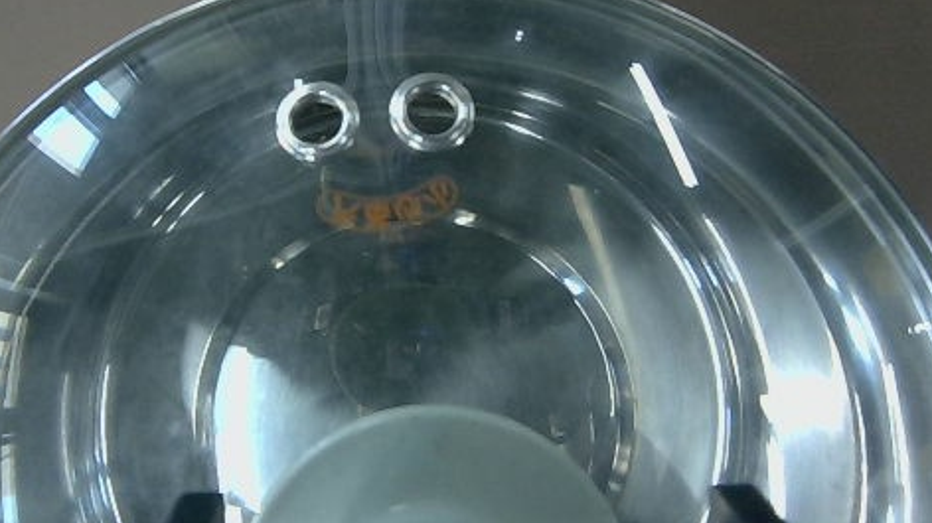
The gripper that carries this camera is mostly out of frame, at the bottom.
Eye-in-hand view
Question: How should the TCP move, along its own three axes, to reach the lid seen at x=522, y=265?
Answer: 0.027 metres right, 0.021 metres up, 0.125 metres forward.

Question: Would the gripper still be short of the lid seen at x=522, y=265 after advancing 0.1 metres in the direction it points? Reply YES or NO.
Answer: YES.

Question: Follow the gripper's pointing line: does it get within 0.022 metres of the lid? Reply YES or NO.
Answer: NO.

